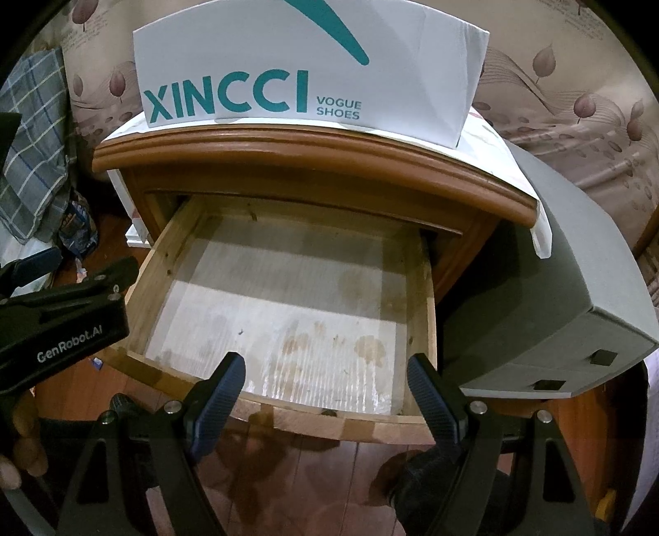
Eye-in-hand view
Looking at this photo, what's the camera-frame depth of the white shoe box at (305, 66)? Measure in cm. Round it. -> Maybe 13 cm.
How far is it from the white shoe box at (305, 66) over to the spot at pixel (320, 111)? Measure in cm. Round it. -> 4 cm or so.
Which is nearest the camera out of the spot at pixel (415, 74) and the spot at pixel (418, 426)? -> The spot at pixel (415, 74) is closer.
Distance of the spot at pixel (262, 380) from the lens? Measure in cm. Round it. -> The depth is 28 cm.
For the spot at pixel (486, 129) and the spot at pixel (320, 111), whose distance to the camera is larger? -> The spot at pixel (486, 129), I'd say.
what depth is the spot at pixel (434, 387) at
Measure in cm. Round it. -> Depth: 8 cm.
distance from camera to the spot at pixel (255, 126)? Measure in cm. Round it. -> Close to 16 cm.
